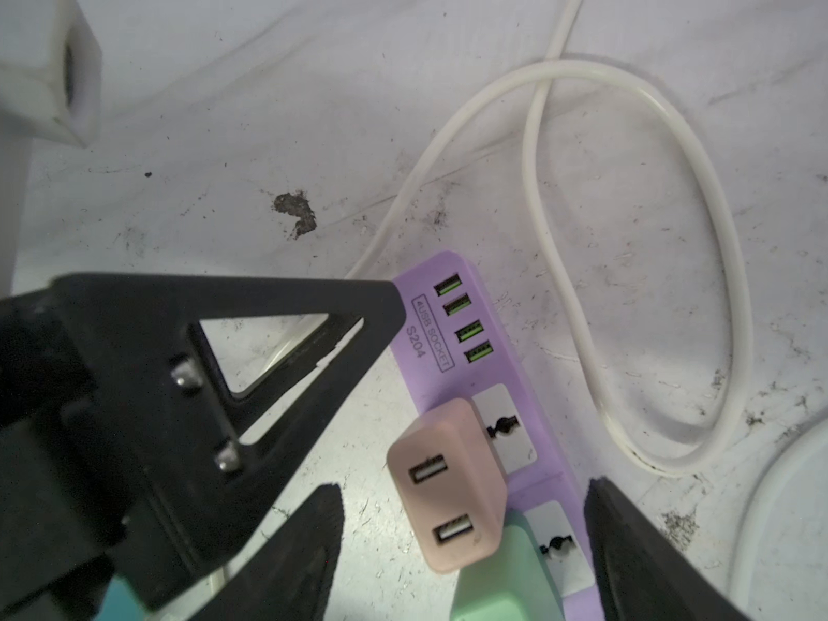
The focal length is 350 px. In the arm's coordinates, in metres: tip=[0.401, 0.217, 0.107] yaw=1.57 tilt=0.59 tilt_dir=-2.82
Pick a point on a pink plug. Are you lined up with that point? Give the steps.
Pink plug: pixel (446, 484)
Going straight down, the gripper lands at: (467, 475)
Error right in the image ≈ -0.007 m
Error up in the image ≈ -0.003 m
Image right, in the arm's axes = (cos(yaw), sin(yaw)) = (cos(1.57), sin(1.57)) = (0.001, 1.000)
Image up, in the arm's axes = (-sin(yaw), cos(yaw)) = (-1.000, 0.001)
Move = error right × image right + error up × image up = -0.007 × (0.001, 1.000) + (-0.003) × (-1.000, 0.001) = (0.003, -0.007) m
New position = tip + move = (0.401, 0.217) + (0.003, -0.007) = (0.404, 0.210) m
Distance to move = √(0.003² + (-0.007)²) = 0.008 m
Lined up (within 0.02 m)? 0.008 < 0.02, so yes
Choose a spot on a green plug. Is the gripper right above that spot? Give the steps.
Green plug: pixel (506, 581)
Going straight down, the gripper lands at: (467, 475)
Error right in the image ≈ 0.011 m
Error up in the image ≈ -0.029 m
Image right, in the arm's axes = (cos(yaw), sin(yaw)) = (cos(1.57), sin(1.57)) = (0.001, 1.000)
Image up, in the arm's axes = (-sin(yaw), cos(yaw)) = (-1.000, 0.001)
Move = error right × image right + error up × image up = 0.011 × (0.001, 1.000) + (-0.029) × (-1.000, 0.001) = (0.029, 0.011) m
New position = tip + move = (0.401, 0.217) + (0.029, 0.011) = (0.430, 0.228) m
Distance to move = √(0.029² + 0.011²) = 0.031 m
Lined up (within 0.02 m)? 0.031 ≥ 0.02, so no
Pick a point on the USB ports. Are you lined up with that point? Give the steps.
USB ports: pixel (457, 306)
Going straight down, the gripper lands at: (467, 475)
Error right in the image ≈ -0.012 m
Error up in the image ≈ 0.054 m
Image right, in the arm's axes = (cos(yaw), sin(yaw)) = (cos(1.57), sin(1.57)) = (0.001, 1.000)
Image up, in the arm's axes = (-sin(yaw), cos(yaw)) = (-1.000, 0.001)
Move = error right × image right + error up × image up = -0.012 × (0.001, 1.000) + 0.054 × (-1.000, 0.001) = (-0.054, -0.012) m
New position = tip + move = (0.401, 0.217) + (-0.054, -0.012) = (0.347, 0.205) m
Distance to move = √((-0.054)² + (-0.012)²) = 0.055 m
Lined up (within 0.02 m)? 0.055 ≥ 0.02, so no
